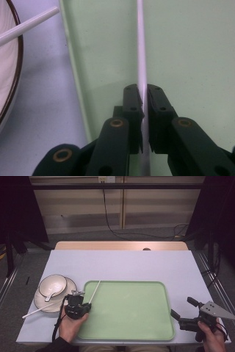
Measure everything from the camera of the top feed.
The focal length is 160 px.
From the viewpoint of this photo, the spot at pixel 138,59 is 4.9 in away.
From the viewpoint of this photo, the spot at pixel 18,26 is 3.4 in away.
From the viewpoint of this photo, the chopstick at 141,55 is 5.0 in away.
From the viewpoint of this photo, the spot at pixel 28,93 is 4.4 in away.
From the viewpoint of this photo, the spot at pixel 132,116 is 2.9 in away.
